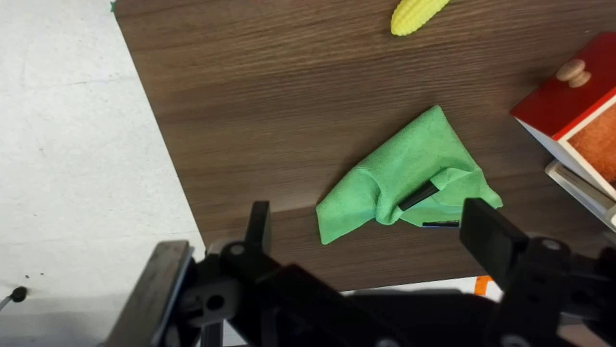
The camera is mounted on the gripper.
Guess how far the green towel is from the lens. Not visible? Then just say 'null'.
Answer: 0.441 meters
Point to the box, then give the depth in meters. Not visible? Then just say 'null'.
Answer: 568,101, 0.360 meters
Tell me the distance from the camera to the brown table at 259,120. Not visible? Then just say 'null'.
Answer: 0.454 meters
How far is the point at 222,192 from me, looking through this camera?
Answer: 0.508 meters
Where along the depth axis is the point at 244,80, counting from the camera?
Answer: 0.430 meters
